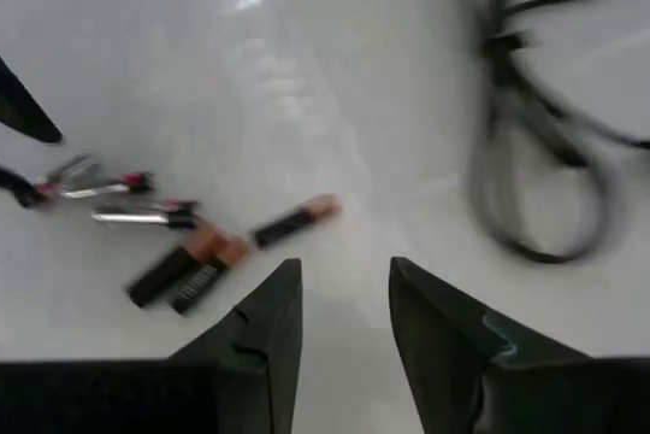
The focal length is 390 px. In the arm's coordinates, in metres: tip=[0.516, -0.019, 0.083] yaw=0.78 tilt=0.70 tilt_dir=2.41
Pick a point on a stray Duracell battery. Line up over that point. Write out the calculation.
Stray Duracell battery: pixel (321, 206)
Going straight down, the gripper lands at: (343, 310)
Error right in the image ≈ -0.009 m
Error up in the image ≈ 0.047 m
Image right, in the arm's axes = (cos(yaw), sin(yaw)) = (cos(0.78), sin(0.78)) = (0.711, 0.703)
Image up, in the arm's axes = (-sin(yaw), cos(yaw)) = (-0.703, 0.711)
Move = error right × image right + error up × image up = -0.009 × (0.711, 0.703) + 0.047 × (-0.703, 0.711) = (-0.039, 0.027) m
New position = tip + move = (0.516, -0.019) + (-0.039, 0.027) = (0.477, 0.008) m
Length of the move = √((-0.039)² + 0.027²) = 0.047 m
Lined up before moving (within 0.02 m)? 0.047 ≥ 0.02, so no
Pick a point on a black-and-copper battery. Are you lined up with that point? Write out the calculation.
Black-and-copper battery: pixel (199, 282)
Going straight down, the gripper lands at: (343, 310)
Error right in the image ≈ -0.063 m
Error up in the image ≈ 0.012 m
Image right, in the arm's axes = (cos(yaw), sin(yaw)) = (cos(0.78), sin(0.78)) = (0.711, 0.703)
Image up, in the arm's axes = (-sin(yaw), cos(yaw)) = (-0.703, 0.711)
Move = error right × image right + error up × image up = -0.063 × (0.711, 0.703) + 0.012 × (-0.703, 0.711) = (-0.053, -0.036) m
New position = tip + move = (0.516, -0.019) + (-0.053, -0.036) = (0.463, -0.055) m
Length of the move = √((-0.053)² + (-0.036)²) = 0.064 m
Lined up (within 0.02 m)? 0.064 ≥ 0.02, so no
